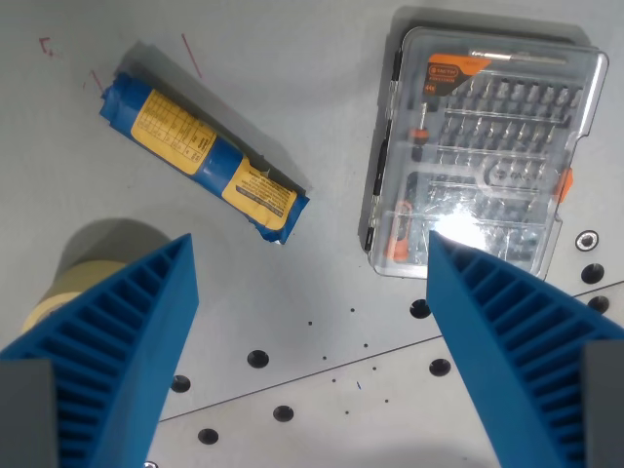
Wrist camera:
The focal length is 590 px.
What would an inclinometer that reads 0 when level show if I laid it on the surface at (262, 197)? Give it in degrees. 10 deg
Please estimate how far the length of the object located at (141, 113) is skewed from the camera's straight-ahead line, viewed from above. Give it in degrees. 47 deg
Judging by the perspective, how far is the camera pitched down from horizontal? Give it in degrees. 66 deg
